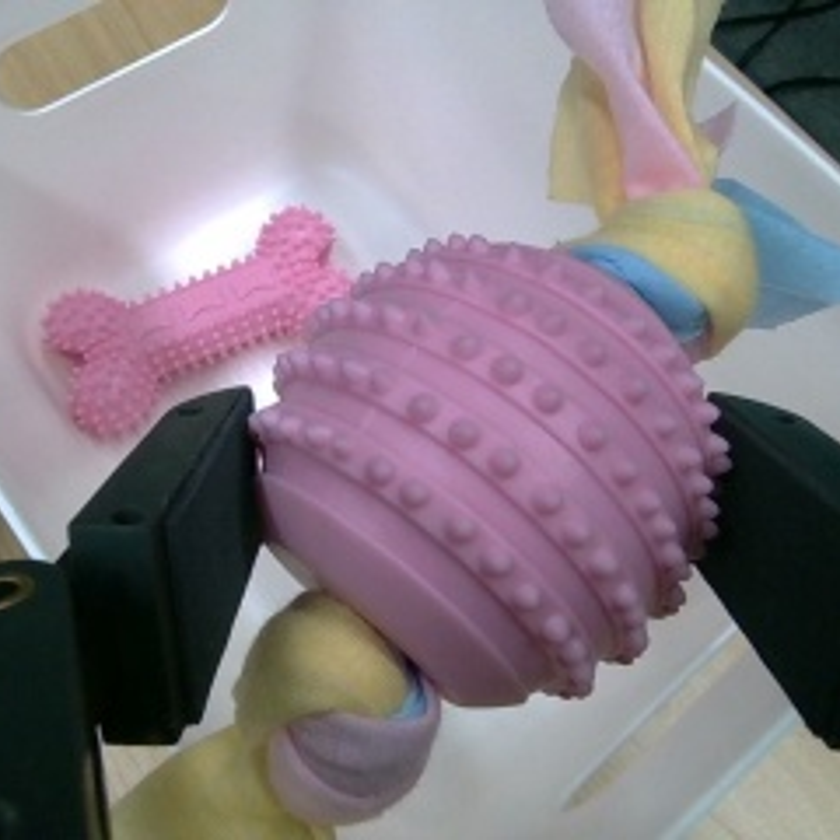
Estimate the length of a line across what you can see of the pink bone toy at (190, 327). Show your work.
Physical size ≈ 10.7 cm
Opposite edges: (69, 375), (339, 269)
Size in the image = √((339 − 69)² + (375 − 269)²) = 290 px
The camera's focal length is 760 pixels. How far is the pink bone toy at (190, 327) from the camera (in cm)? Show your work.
Distance from the camera = focal length × physical size / size in the image = 760 × 10.7 / 290 = 28.0 cm
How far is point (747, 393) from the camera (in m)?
0.23
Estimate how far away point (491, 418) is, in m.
0.08
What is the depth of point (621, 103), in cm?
9.9
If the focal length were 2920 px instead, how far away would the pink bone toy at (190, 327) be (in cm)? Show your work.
Distance from the camera = focal length × physical size / size in the image = 2920 × 10.7 / 290 = 107.7 cm
